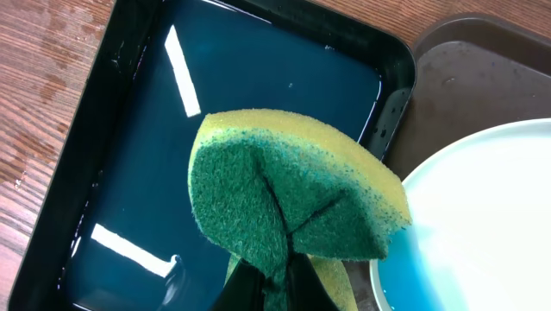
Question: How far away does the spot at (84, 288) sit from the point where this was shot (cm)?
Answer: 21.8

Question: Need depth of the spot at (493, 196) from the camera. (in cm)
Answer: 20.5

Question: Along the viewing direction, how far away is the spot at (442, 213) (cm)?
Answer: 20.7

